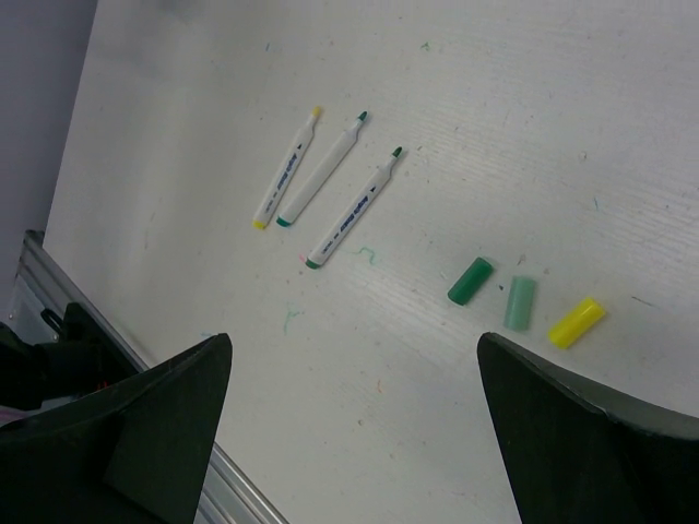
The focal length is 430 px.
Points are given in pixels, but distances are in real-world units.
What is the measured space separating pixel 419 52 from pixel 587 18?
102 millimetres

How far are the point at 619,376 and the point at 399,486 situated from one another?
159 millimetres

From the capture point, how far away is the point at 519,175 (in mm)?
252

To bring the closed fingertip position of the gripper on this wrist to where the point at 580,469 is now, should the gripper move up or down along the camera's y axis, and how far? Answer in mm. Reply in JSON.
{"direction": "down", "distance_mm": 21}

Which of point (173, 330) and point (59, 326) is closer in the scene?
point (173, 330)

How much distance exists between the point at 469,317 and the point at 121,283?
0.422 meters

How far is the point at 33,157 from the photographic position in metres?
0.617

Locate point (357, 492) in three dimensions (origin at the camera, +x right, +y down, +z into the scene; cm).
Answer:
(0.0, 16.2, 30.9)

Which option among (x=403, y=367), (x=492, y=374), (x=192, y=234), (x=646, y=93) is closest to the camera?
(x=492, y=374)

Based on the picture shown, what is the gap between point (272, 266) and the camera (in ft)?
1.194

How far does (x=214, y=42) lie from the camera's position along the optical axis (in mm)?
419

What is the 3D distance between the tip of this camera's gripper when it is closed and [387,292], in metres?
0.152

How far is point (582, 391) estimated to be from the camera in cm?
9.0

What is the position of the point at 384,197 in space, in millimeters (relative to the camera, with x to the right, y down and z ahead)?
(19, -51, 303)

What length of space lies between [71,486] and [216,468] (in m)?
0.371

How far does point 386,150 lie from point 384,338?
13.3 cm

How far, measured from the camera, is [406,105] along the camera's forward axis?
29.6cm

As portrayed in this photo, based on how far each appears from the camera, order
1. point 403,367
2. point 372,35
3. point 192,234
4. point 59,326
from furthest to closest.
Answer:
point 59,326 > point 192,234 > point 372,35 > point 403,367

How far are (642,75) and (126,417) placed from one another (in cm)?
26.8

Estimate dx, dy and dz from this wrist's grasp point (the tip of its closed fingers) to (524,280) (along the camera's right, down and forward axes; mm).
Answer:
(97, -11, 95)

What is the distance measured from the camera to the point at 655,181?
214mm

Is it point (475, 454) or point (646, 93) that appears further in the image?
point (475, 454)

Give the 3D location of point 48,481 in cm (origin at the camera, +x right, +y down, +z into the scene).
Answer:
(-4.4, 3.0, 6.0)

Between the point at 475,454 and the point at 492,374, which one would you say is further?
the point at 475,454

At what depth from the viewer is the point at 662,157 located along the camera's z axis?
213 millimetres

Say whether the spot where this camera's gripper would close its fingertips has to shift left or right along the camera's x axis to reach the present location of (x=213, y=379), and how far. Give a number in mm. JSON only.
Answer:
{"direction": "left", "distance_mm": 42}

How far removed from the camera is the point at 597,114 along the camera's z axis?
229mm
